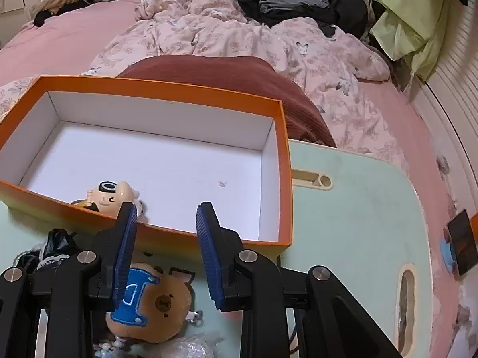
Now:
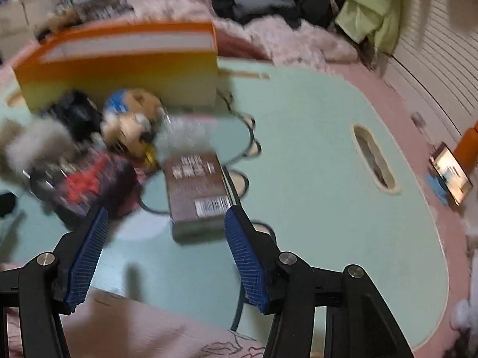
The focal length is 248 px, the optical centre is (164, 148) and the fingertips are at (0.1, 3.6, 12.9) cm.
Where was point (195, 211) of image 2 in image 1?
out of view
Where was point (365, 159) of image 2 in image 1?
[399, 317]
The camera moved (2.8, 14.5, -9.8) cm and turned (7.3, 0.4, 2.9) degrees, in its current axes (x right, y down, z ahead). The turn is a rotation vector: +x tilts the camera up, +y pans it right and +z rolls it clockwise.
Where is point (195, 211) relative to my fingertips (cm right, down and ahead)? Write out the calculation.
In image 1: out of view, so can't triangulate
Depth ≈ 14.2 cm
Right of the camera ≈ 1.9 cm
Down from the camera ≈ 3.7 cm
From the fingertips = (right, down, depth) - fingertips = (1.9, 3.7, 14.2) - (0.1, 3.6, 12.9) = (1.8, 0.1, 1.3) cm
Between the fingers? maybe
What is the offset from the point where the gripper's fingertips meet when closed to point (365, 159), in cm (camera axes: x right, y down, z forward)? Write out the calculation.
In image 1: (399, 317)
Lens distortion: too large to triangulate
Depth ≈ 18.1 cm
Right of the camera ≈ 19.5 cm
Down from the camera ≈ 1.1 cm
From the fingertips = (right, down, depth) - fingertips = (19.5, 1.1, 18.1) - (0.1, 3.6, 12.9) = (19.4, -2.5, 5.2) cm
Between the fingers? no
